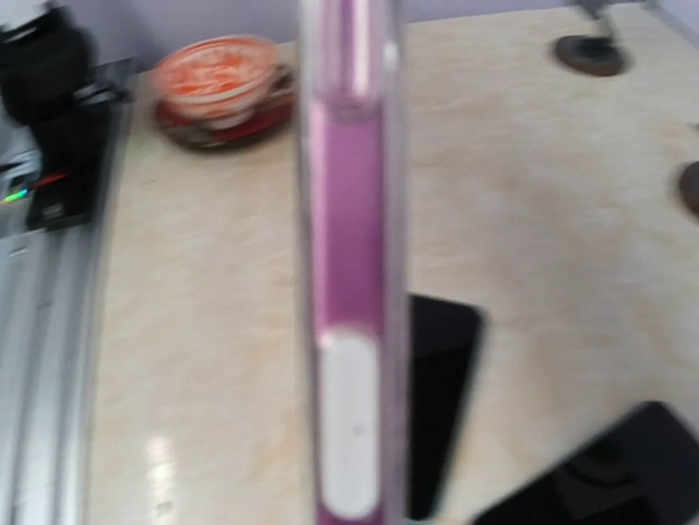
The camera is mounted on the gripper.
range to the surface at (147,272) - 414 millimeters
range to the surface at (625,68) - 575 millimeters
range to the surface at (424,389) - 323 millimeters
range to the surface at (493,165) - 471 millimeters
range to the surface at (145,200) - 473 millimeters
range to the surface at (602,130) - 497 millimeters
